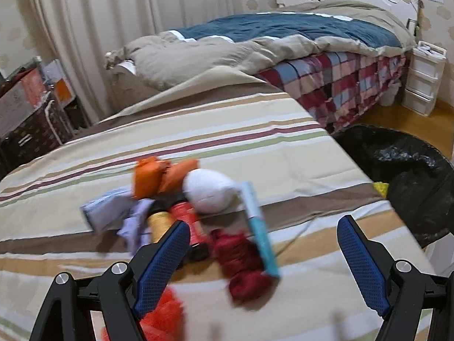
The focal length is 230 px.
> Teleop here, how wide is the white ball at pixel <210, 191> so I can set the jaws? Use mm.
54
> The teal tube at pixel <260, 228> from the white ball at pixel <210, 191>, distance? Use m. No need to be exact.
0.06
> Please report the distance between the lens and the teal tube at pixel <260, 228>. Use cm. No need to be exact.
18
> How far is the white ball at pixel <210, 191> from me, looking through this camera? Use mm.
197
